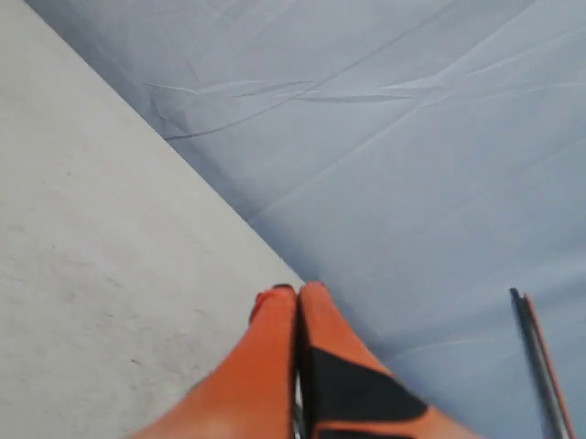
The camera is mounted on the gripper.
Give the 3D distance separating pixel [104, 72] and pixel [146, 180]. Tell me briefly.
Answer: It comes to 21.9 centimetres.
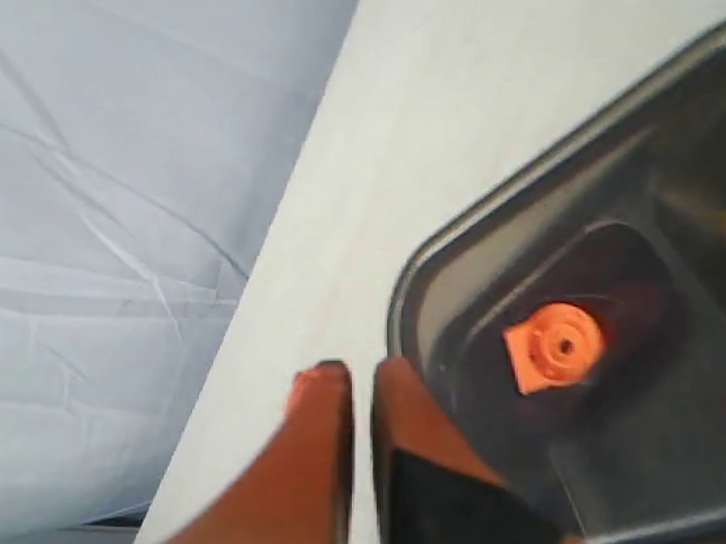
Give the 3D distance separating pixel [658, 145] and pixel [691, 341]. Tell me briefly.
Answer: It comes to 8.0 centimetres.
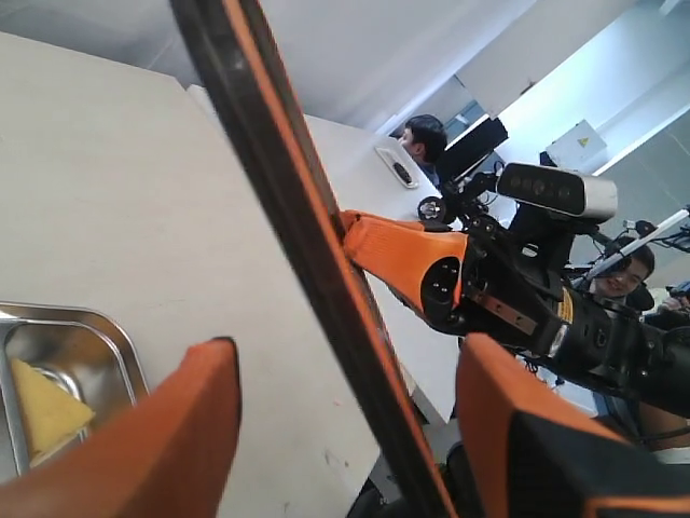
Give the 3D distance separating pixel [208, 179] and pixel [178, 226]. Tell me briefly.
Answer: It comes to 16.4 centimetres.
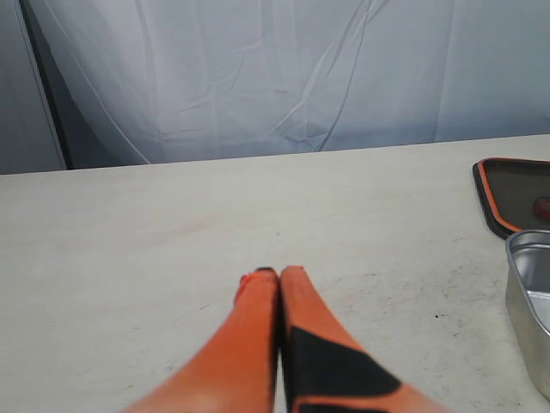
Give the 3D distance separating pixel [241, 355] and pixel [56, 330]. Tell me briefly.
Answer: It comes to 36.3 centimetres.
